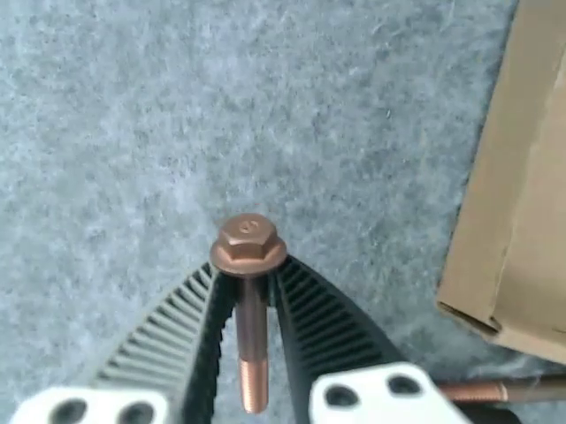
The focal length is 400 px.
Question: What is the depth value of pixel 80,29?
Answer: Somewhere near 15.9 cm.

Question: How distant is pixel 383,138 from pixel 78,149?
Answer: Somewhere around 12.3 cm.

Question: What distance separates pixel 80,29 from pixel 60,141?
Answer: Looks like 4.6 cm.

Question: So is pixel 168,364 further from the camera than 4 cm, would you say?
Answer: Yes.

Question: Where along the depth axis is pixel 383,138, counting from the camera?
Answer: Around 16.7 cm.

